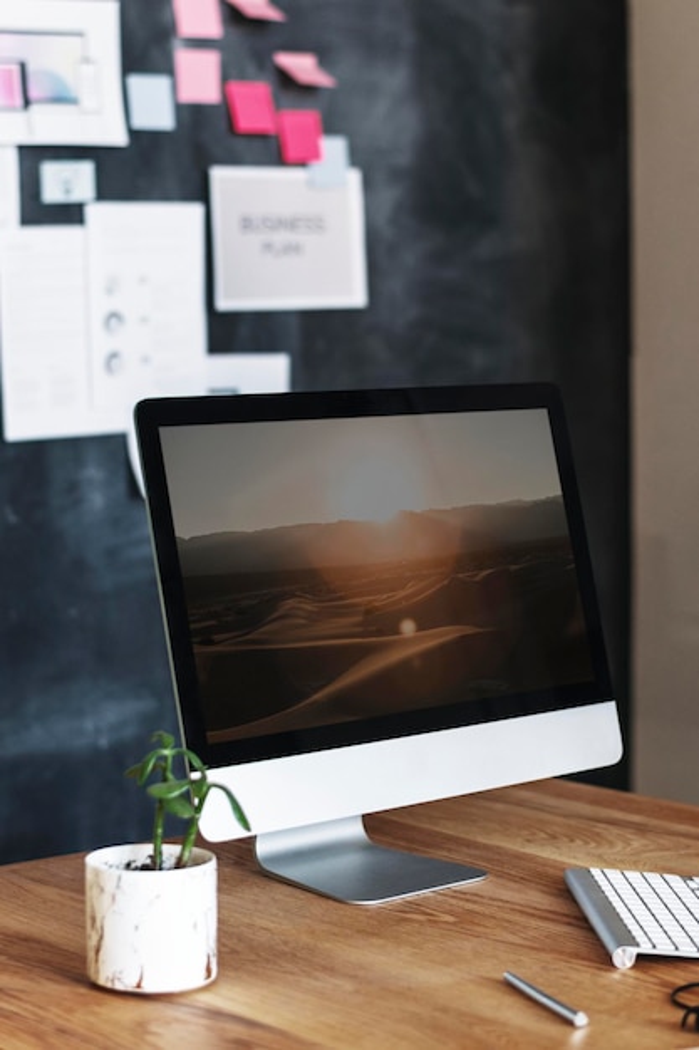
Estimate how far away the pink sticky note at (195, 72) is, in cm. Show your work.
Opposite edges: (197, 48), (197, 104)
True span: about 8.9 cm
Span in pixels = 104 - 48 = 56 px
Focal length: about 1570 px
Distance from the camera = focal length * true span / span in pixels = 1570 * 8.9 / 56 = 249.5 cm
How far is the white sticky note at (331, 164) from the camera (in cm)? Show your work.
Opposite edges: (328, 135), (328, 187)
True span: about 8.7 cm
Span in pixels = 187 - 135 = 52 px
Distance from the camera = focal length * true span / span in pixels = 1570 * 8.7 / 52 = 262.7 cm
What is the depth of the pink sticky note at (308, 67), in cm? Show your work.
Opposite edges: (272, 55), (336, 84)
True span: about 11.6 cm
Span in pixels = sqrt((336 - 272)^2 + (84 - 55)^2) = 70 px
Distance from the camera = focal length * true span / span in pixels = 1570 * 11.6 / 70 = 260.2 cm
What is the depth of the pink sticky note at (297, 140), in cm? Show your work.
Opposite edges: (299, 109), (299, 165)
True span: about 9.2 cm
Span in pixels = 165 - 109 = 56 px
Distance from the camera = focal length * true span / span in pixels = 1570 * 9.2 / 56 = 257.9 cm
